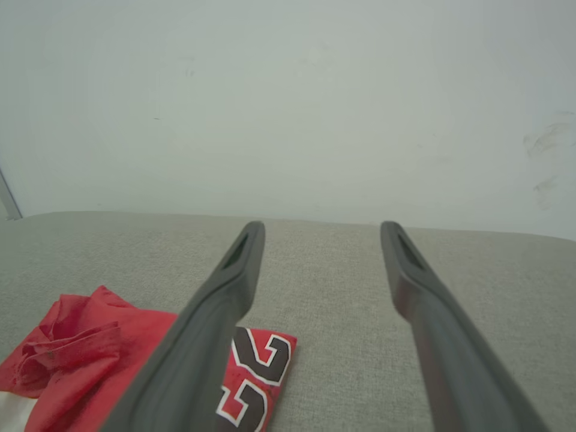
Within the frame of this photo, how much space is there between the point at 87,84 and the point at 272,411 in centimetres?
84.9

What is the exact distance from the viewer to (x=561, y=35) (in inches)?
17.00

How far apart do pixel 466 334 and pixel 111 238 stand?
0.542m

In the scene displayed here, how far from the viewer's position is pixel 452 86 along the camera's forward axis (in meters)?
0.517

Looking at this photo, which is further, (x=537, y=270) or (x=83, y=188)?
(x=83, y=188)

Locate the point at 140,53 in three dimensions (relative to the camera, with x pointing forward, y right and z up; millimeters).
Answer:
(673, -328, 364)

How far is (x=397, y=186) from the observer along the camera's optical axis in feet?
2.050

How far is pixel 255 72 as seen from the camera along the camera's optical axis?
617mm

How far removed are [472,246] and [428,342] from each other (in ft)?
1.295

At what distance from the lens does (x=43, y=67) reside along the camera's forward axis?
30.00 inches

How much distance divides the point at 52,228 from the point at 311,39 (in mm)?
597

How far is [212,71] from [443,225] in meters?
0.610

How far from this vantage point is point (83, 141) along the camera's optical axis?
82.3cm

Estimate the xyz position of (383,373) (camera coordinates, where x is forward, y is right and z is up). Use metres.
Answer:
(0.227, 0.076, -0.126)

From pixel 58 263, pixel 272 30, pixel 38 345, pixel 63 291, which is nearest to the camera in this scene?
pixel 38 345

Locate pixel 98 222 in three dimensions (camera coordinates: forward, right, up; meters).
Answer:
(0.574, -0.349, -0.012)

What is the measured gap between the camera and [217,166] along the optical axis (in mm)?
730

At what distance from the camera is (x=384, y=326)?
10.60 inches

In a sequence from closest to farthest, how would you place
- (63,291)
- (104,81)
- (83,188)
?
(63,291) → (104,81) → (83,188)

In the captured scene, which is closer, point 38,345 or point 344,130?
point 38,345

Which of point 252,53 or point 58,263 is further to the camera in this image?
point 252,53

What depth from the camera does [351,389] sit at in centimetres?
22.0

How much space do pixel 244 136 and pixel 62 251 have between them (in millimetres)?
398
